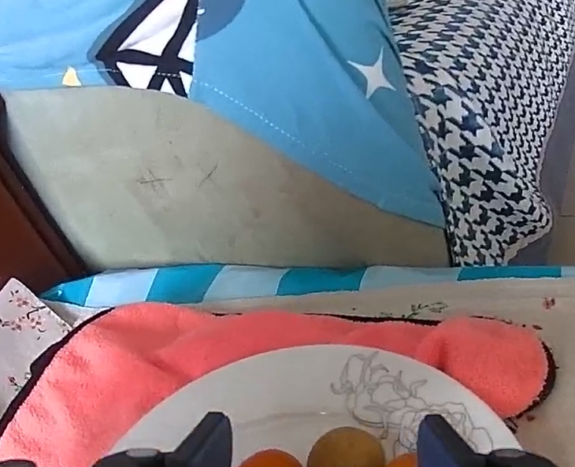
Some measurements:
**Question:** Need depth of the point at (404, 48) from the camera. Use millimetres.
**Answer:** Looks like 388 mm.

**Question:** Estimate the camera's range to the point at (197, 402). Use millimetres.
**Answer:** 260 mm, roughly.

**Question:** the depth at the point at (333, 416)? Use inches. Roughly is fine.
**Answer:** Looks like 9 in.

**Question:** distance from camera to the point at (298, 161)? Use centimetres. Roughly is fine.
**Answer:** I'd estimate 31 cm.

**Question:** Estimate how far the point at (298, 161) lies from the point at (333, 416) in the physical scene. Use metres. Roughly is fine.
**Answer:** Around 0.14 m, point to point.

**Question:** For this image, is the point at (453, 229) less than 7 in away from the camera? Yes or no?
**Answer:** No.

